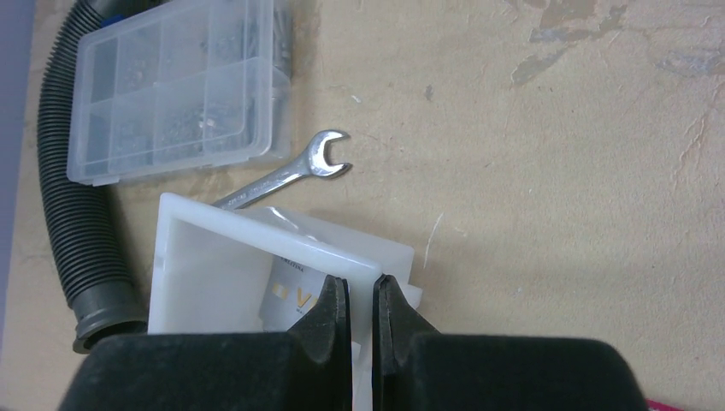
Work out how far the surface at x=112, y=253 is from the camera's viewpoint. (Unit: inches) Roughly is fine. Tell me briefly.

Around 12 in.

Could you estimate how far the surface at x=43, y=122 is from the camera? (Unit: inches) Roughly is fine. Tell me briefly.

Close to 13 in.

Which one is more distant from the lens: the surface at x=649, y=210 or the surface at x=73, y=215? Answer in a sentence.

The surface at x=73, y=215 is the farther one.

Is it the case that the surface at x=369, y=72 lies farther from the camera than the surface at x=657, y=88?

Yes

